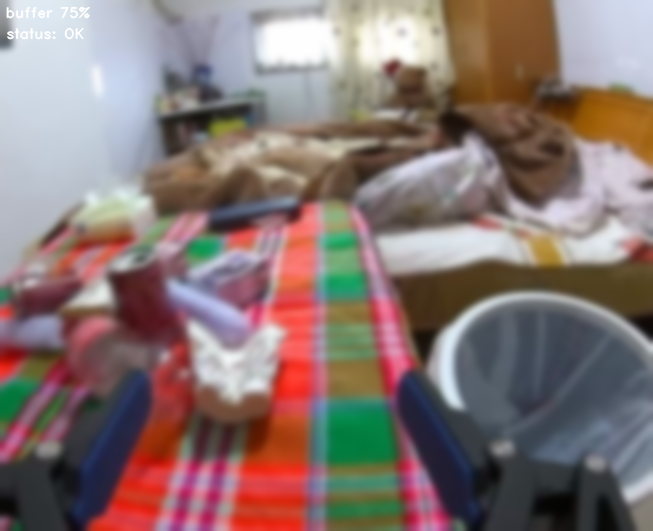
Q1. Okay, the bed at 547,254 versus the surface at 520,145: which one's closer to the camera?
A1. the bed at 547,254

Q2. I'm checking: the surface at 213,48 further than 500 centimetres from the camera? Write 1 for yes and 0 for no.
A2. 0

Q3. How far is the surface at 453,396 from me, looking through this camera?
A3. 23 centimetres

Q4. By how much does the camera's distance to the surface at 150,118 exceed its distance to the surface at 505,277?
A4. 147 centimetres

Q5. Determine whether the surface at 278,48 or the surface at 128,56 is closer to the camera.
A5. the surface at 128,56

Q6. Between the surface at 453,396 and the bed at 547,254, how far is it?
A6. 63 centimetres

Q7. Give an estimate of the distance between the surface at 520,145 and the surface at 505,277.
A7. 50 centimetres

